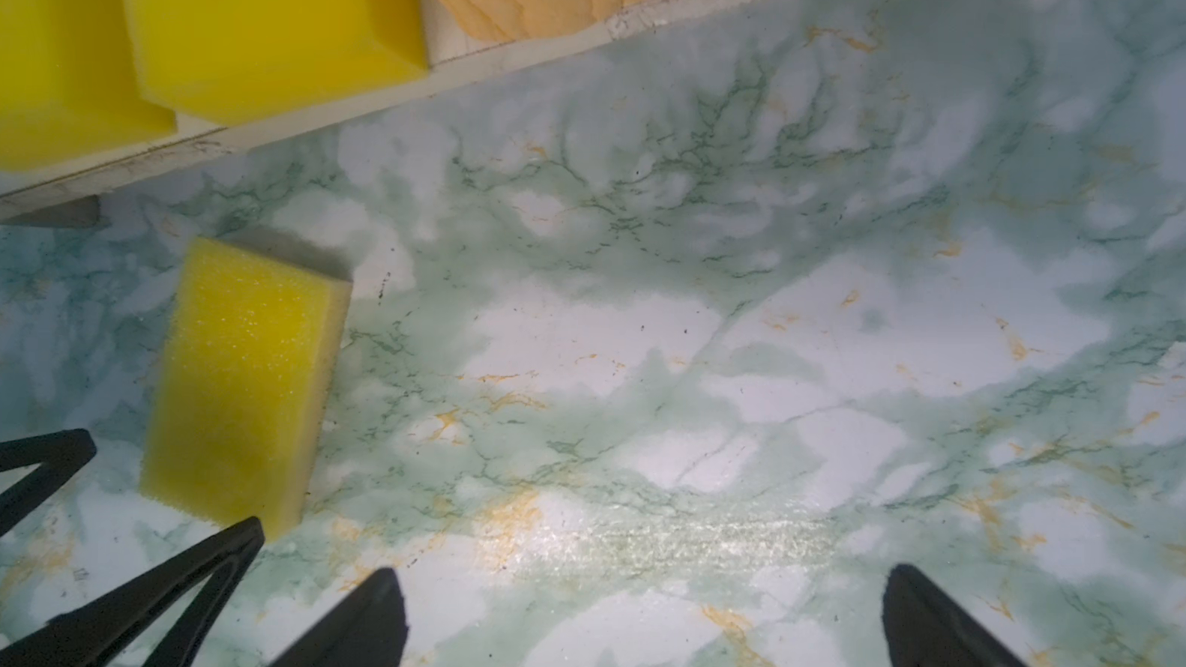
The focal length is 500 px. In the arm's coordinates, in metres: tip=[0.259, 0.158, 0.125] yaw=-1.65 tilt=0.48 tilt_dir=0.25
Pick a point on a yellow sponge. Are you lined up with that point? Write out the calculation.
Yellow sponge: pixel (249, 354)
Spot straight below the gripper: (682, 430)
Offset right in the picture ~ -0.190 m
Offset up in the picture ~ 0.028 m
Picture right, in the arm's axes = (cos(yaw), sin(yaw)) = (cos(-1.65), sin(-1.65)) = (-0.079, -0.997)
Picture up, in the arm's axes = (-sin(yaw), cos(yaw)) = (0.997, -0.079)
Move = offset right * picture right + offset up * picture up = -0.190 * (-0.079, -0.997) + 0.028 * (0.997, -0.079) = (0.043, 0.187) m
Goal = tip + move = (0.259, 0.158) + (0.043, 0.187) = (0.302, 0.345) m
Length of the move = sqrt(0.043**2 + 0.187**2) = 0.192 m
Lined up (within 0.02 m)? 0.192 >= 0.02, so no
